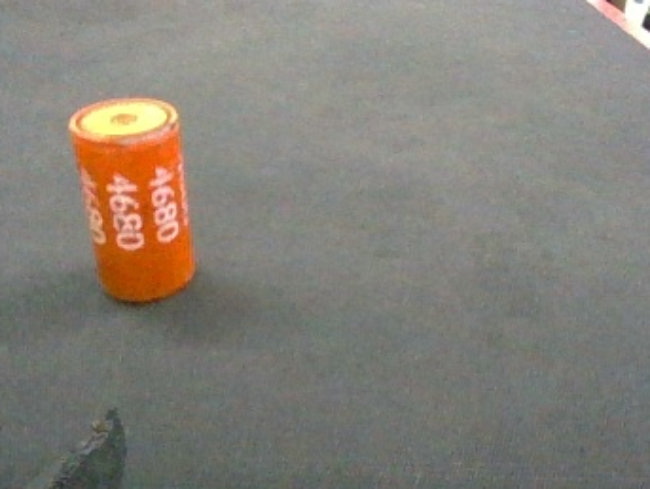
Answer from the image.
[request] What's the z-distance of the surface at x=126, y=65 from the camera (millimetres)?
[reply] I'd say 714 millimetres.
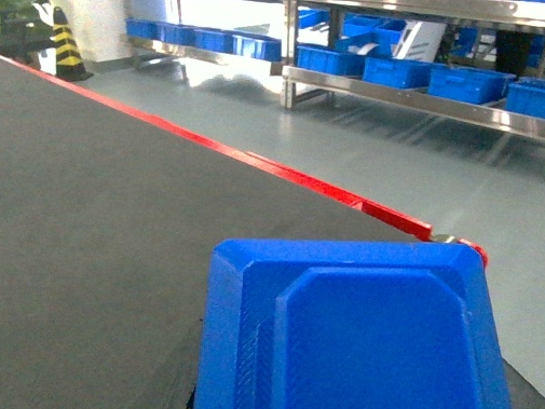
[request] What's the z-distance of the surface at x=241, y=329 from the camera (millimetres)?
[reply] I'd say 64 millimetres.
